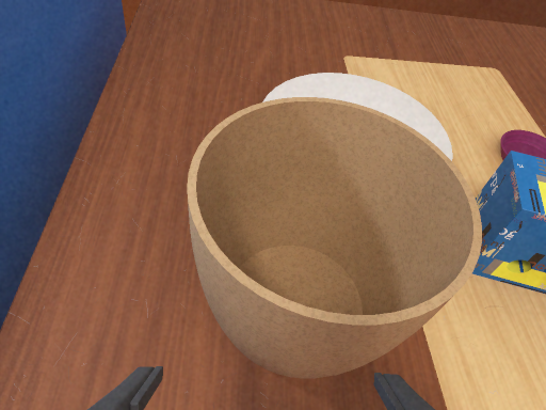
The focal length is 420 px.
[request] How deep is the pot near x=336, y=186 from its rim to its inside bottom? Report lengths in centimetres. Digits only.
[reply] 14.6
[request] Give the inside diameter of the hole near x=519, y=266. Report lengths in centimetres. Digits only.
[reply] 2.0
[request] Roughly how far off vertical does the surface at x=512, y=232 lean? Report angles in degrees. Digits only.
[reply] 0
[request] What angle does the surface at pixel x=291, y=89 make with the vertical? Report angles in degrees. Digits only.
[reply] 79
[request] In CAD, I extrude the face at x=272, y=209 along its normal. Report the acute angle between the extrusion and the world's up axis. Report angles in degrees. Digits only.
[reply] 76
